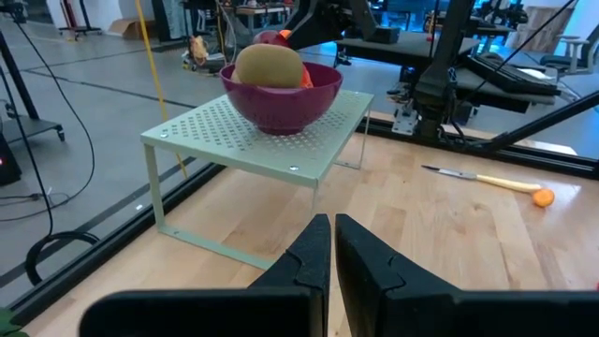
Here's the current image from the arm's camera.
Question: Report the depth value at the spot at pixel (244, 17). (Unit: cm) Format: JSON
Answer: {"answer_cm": 470.7}

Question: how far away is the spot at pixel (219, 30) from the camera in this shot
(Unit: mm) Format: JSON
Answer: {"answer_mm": 4148}

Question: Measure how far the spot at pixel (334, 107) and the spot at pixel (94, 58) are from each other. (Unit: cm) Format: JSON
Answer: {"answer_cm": 538.3}

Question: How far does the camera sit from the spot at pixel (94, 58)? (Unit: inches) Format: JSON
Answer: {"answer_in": 178.3}

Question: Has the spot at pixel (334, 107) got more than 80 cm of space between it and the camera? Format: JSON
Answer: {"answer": false}

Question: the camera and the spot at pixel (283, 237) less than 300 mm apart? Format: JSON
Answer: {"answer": false}

